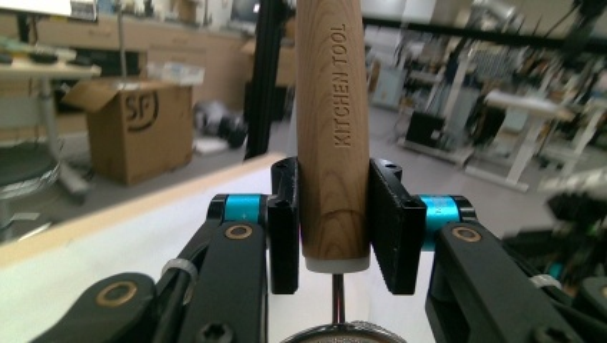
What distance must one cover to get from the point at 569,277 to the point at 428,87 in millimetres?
4646

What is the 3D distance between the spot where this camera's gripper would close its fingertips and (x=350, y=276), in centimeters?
28.5

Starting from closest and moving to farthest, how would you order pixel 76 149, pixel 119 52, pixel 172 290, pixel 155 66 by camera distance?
pixel 172 290
pixel 155 66
pixel 76 149
pixel 119 52

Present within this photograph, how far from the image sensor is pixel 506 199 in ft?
8.129

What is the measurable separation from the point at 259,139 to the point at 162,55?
1609mm

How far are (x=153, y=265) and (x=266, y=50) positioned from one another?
1.104 metres

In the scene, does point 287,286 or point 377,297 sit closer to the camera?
point 287,286

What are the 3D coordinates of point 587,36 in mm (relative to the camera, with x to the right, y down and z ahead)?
(687, -324, 743)

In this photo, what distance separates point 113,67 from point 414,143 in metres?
2.705

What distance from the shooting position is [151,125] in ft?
5.509

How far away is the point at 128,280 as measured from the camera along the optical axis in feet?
0.186

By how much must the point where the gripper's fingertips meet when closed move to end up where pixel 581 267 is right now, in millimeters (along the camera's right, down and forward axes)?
(255, 86, 179)

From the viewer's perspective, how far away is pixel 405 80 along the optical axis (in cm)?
454.0

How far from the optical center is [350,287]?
35.0 centimetres

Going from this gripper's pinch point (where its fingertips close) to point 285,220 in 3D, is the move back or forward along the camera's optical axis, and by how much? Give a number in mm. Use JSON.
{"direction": "back", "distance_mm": 38}

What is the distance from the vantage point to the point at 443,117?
2.957 meters

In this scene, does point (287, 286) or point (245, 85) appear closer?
point (287, 286)

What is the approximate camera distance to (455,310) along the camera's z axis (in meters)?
0.071

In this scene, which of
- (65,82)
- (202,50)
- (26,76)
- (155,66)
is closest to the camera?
(26,76)

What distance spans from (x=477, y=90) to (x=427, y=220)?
3.733 meters

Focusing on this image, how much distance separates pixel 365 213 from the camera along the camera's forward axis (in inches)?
3.61

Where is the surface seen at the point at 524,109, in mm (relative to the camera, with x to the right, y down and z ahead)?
(1781, -491, 2459)

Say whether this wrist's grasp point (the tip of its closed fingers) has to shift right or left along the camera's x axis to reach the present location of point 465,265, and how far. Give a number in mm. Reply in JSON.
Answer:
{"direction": "right", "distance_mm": 21}

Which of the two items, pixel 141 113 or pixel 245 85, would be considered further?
pixel 245 85

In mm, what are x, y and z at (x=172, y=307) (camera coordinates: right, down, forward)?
(-24, 25, 57)

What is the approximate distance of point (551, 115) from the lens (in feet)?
7.678

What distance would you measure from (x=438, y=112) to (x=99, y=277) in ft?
11.540
